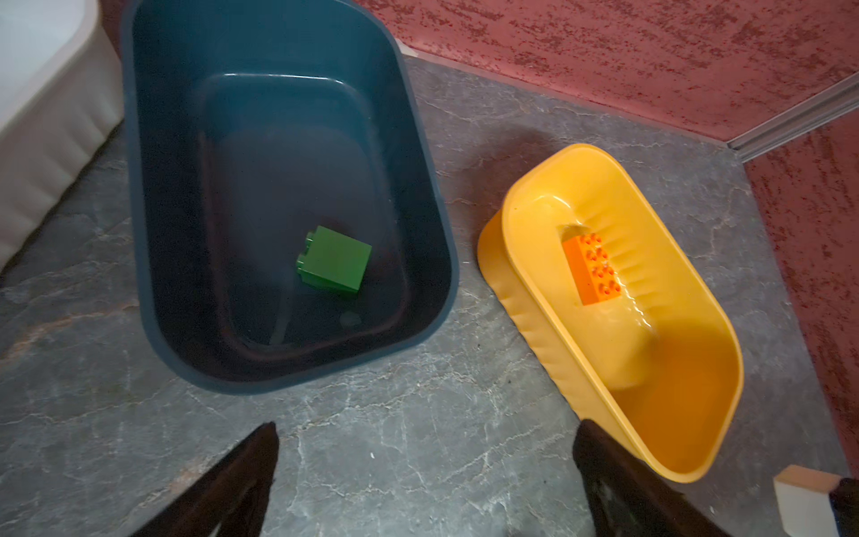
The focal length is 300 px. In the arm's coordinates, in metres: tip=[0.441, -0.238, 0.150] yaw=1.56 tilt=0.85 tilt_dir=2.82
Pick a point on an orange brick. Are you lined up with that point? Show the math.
Orange brick: at (592, 271)
Where the gripper would land if lowered straight down: (360, 406)
Error right in the image ~ 0.211 m
Error up in the image ~ 0.107 m
Image right, in the arm's axes = (cos(yaw), sin(yaw)) = (cos(1.56), sin(1.56)) = (0.011, 1.000)
Image up, in the arm's axes = (-sin(yaw), cos(yaw)) = (-1.000, 0.011)
Move = error right * image right + error up * image up = 0.211 * (0.011, 1.000) + 0.107 * (-1.000, 0.011) = (-0.105, 0.212) m
Target = tip + move = (0.441, -0.238) + (-0.105, 0.212) = (0.336, -0.026) m
Length of the move = sqrt((-0.105)**2 + 0.212**2) = 0.237 m
Lined up (within 0.02 m)? 0.237 >= 0.02, so no
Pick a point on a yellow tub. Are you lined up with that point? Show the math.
Yellow tub: at (639, 356)
Where the gripper would land if lowered straight down: (360, 406)
Error right in the image ~ 0.282 m
Error up in the image ~ 0.034 m
Image right, in the arm's axes = (cos(yaw), sin(yaw)) = (cos(1.56), sin(1.56)) = (0.011, 1.000)
Image up, in the arm's axes = (-sin(yaw), cos(yaw)) = (-1.000, 0.011)
Move = error right * image right + error up * image up = 0.282 * (0.011, 1.000) + 0.034 * (-1.000, 0.011) = (-0.031, 0.282) m
Target = tip + move = (0.441, -0.238) + (-0.031, 0.282) = (0.410, 0.044) m
Length of the move = sqrt((-0.031)**2 + 0.282**2) = 0.284 m
Lined up (within 0.02 m)? 0.284 >= 0.02, so no
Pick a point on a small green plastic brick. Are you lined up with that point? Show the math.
Small green plastic brick: at (332, 262)
Where the gripper would land if lowered straight down: (360, 406)
Error right in the image ~ -0.029 m
Error up in the image ~ 0.087 m
Image right, in the arm's axes = (cos(yaw), sin(yaw)) = (cos(1.56), sin(1.56)) = (0.011, 1.000)
Image up, in the arm's axes = (-sin(yaw), cos(yaw)) = (-1.000, 0.011)
Move = error right * image right + error up * image up = -0.029 * (0.011, 1.000) + 0.087 * (-1.000, 0.011) = (-0.087, -0.028) m
Target = tip + move = (0.441, -0.238) + (-0.087, -0.028) = (0.354, -0.266) m
Length of the move = sqrt((-0.087)**2 + (-0.028)**2) = 0.091 m
Lined up (within 0.02 m)? 0.091 >= 0.02, so no
